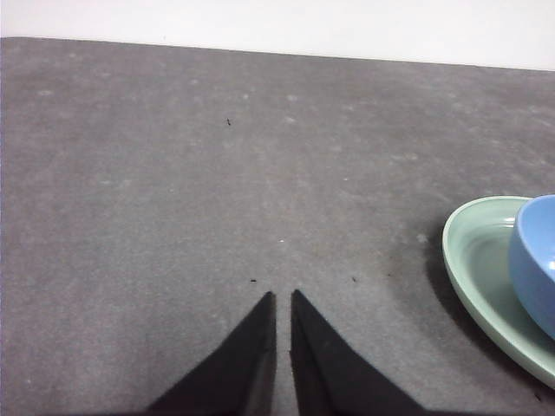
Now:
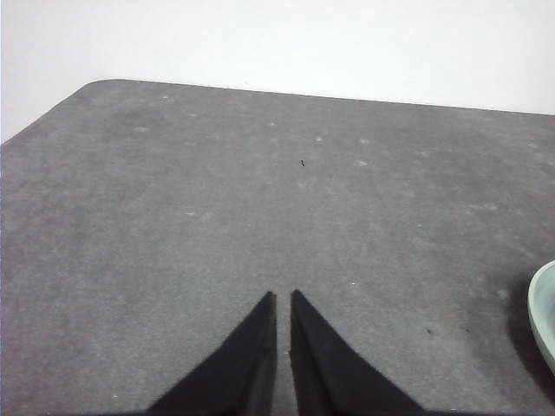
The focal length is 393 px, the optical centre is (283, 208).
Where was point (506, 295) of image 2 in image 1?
[424, 239]
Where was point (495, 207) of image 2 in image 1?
[416, 157]
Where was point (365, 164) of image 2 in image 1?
[293, 120]
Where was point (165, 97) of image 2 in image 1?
[72, 56]
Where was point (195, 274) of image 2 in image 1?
[114, 246]
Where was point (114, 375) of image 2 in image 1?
[27, 360]
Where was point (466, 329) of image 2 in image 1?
[388, 274]
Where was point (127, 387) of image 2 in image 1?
[42, 371]
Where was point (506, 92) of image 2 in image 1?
[428, 43]
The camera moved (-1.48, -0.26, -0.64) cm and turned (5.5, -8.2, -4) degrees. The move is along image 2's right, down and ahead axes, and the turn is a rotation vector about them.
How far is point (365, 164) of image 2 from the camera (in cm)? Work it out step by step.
Same point in image 1: (293, 120)
Lens distortion: small
With the camera's turn undone = (293, 120) rotated by (-5.5, 8.2, 4) degrees = (354, 161)
Disparity in x = 354 - 365 = -11 px
Pixels from centre = 354 - 283 = 71 px
Depth = (focal length * move right - pixels from centre * move ahead) / disparity = (393 * (-1.48) - 71 * (-0.64)) / (-11) = (-581.64 - (-45.44)) / (-11) = -536.2 / (-11) = 48.7 cm
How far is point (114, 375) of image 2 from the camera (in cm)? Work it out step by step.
Same point in image 1: (27, 360)
Lens distortion: small
With the camera's turn undone = (27, 360) rotated by (-5.5, 8.2, 4) degrees = (82, 375)
Disparity in x = 82 - 114 = -32 px
Pixels from centre = 82 - 283 = -201 px
Depth = (focal length * move right - pixels from centre * move ahead) / disparity = (393 * (-1.48) - (-201) * (-0.64)) / (-32) = (-581.64 - 128.64) / (-32) = -710.28 / (-32) = 22.2 cm
